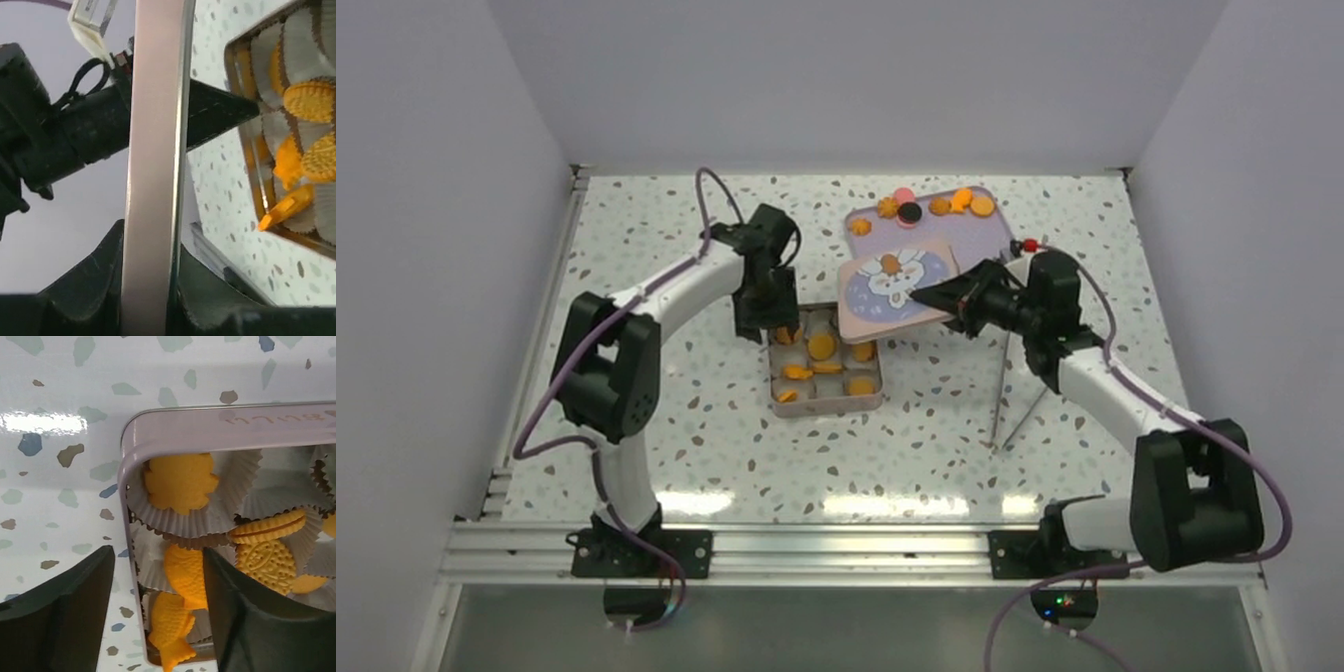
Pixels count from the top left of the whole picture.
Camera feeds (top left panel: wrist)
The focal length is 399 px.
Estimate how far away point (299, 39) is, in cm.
29.2
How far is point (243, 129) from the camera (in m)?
0.381
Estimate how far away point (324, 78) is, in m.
0.279
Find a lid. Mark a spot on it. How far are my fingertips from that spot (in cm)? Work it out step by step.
Where the fingertips would meet: pixel (143, 229), depth ≈ 14.9 cm
Lid: pixel (157, 135), depth ≈ 7.7 cm
Ahead = object depth - fingertip depth = 7.7 - 14.9 = -7.2 cm
Right of the fingertips ≈ 0.3 cm
Down from the fingertips ≈ -2.7 cm
Total distance = √(ahead² + right² + down²) = √((-7.2)² + 0.3² + (-2.7)²) = 7.7 cm
